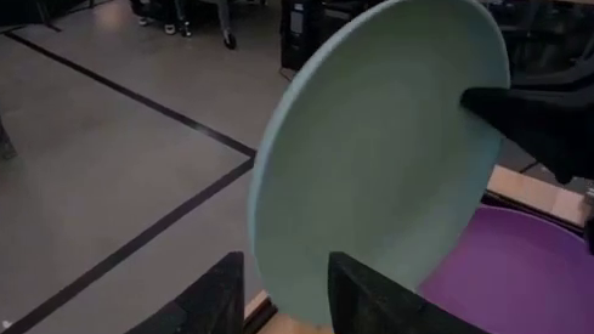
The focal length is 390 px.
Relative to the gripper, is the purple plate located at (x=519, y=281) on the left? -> No.
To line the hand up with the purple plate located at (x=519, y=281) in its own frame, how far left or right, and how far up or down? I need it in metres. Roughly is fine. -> Right by 0.24 metres and down by 0.14 metres.
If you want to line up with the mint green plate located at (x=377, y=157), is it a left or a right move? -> Right.
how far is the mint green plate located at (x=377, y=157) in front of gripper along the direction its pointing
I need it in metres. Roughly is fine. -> 0.14 metres.
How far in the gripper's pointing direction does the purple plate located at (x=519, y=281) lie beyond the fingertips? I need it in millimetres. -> 232 millimetres.
